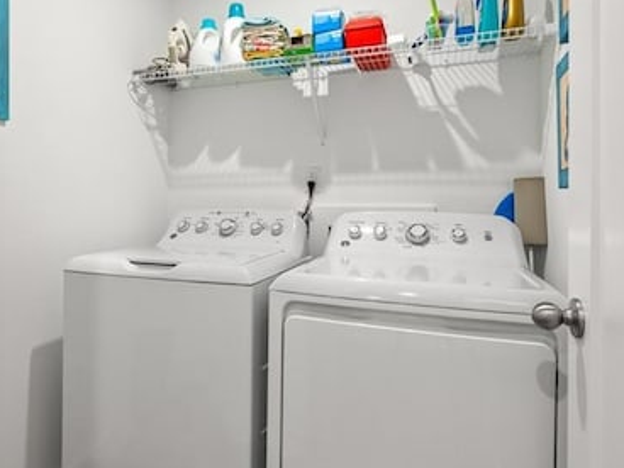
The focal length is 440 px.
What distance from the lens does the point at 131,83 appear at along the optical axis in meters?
2.00

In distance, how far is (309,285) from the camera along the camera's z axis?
1225 millimetres

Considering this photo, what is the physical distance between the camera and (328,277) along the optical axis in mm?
1229

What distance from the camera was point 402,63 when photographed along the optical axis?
194 cm

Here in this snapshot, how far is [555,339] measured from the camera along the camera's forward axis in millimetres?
1077

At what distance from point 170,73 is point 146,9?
1.50ft

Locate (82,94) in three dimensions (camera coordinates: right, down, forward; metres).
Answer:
(-0.95, -0.58, 1.70)

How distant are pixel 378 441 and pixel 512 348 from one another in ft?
1.34

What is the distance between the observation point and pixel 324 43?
1771 mm

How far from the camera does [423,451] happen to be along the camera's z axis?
1148mm

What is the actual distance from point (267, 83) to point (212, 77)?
0.88ft

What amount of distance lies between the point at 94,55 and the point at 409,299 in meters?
1.61

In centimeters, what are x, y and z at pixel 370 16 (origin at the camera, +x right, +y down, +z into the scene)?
(22, -86, 175)

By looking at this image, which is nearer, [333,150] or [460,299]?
[460,299]

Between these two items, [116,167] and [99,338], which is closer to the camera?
[99,338]

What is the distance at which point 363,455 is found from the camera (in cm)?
119

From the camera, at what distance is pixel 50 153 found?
1.56 meters

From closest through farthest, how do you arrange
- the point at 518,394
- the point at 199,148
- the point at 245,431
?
the point at 518,394 < the point at 245,431 < the point at 199,148

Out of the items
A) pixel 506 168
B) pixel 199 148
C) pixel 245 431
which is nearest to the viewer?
pixel 245 431

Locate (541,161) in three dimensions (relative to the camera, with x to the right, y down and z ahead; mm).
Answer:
(873, -283, 1817)

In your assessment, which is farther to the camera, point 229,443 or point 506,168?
point 506,168

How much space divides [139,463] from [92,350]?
398mm

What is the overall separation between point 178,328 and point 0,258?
2.23 feet
